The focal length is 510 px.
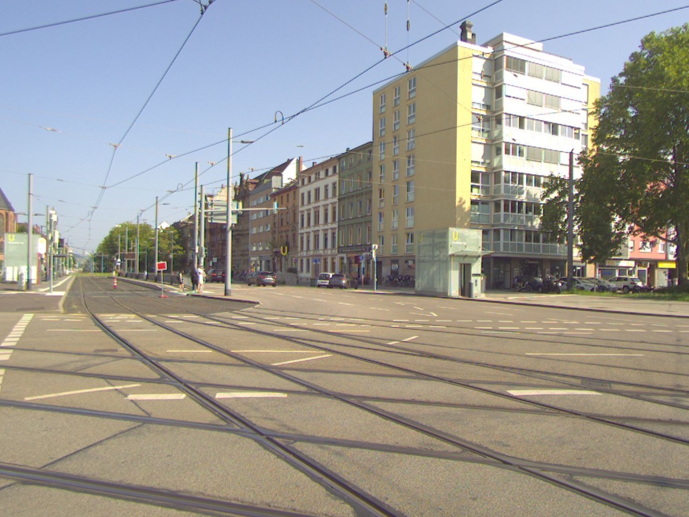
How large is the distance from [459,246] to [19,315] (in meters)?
25.4

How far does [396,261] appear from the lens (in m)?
57.8

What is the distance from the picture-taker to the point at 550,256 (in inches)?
2199

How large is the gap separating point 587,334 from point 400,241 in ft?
147

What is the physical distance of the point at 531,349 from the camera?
984 cm

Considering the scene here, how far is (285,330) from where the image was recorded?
40.0 ft

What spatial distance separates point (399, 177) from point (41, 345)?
50604 mm

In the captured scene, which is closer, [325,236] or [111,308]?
[111,308]

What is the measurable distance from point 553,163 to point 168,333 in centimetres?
5129

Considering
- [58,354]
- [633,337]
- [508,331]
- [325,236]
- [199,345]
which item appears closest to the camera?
[58,354]

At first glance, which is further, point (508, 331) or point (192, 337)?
point (508, 331)

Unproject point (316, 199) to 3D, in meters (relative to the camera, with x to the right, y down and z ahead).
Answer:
(-4.23, -8.39, 76.70)

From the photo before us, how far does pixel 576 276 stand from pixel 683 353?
138 ft

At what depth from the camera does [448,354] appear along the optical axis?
9.13 metres

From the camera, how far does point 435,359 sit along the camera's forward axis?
8.50m

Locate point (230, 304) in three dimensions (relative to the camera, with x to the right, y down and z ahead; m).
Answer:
(-4.59, 1.76, 20.46)

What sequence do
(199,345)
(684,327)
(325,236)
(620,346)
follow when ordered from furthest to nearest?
(325,236) → (684,327) → (620,346) → (199,345)

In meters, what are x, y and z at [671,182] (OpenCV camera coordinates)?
(24.83, -5.59, 39.87)

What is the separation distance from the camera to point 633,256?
62.2 metres

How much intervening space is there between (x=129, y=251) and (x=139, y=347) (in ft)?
236

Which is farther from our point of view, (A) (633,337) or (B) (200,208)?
(B) (200,208)

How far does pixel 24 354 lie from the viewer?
27.1 ft

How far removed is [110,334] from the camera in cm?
1085
